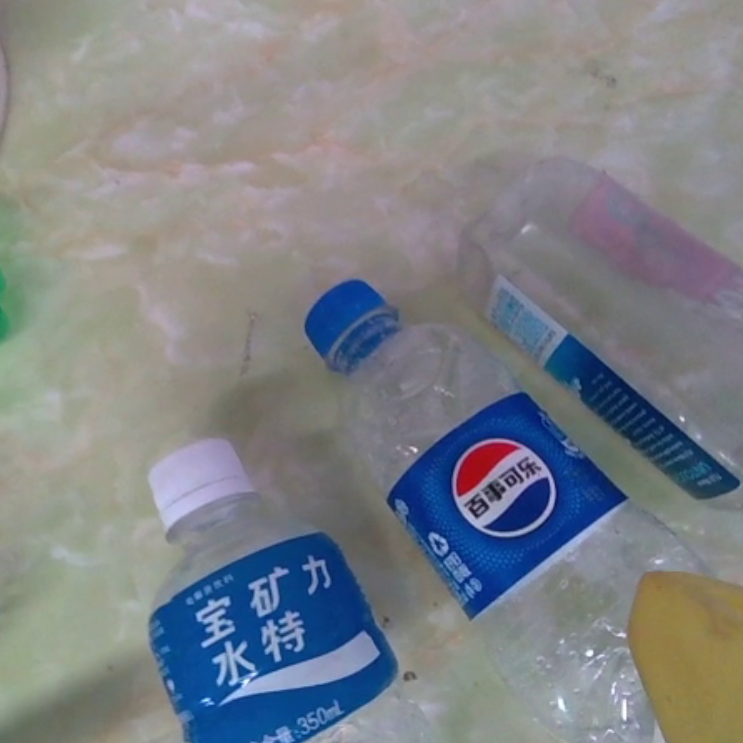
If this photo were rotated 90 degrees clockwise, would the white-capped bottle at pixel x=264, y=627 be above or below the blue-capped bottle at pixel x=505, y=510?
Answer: above
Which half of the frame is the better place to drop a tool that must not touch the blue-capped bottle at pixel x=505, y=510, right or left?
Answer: left
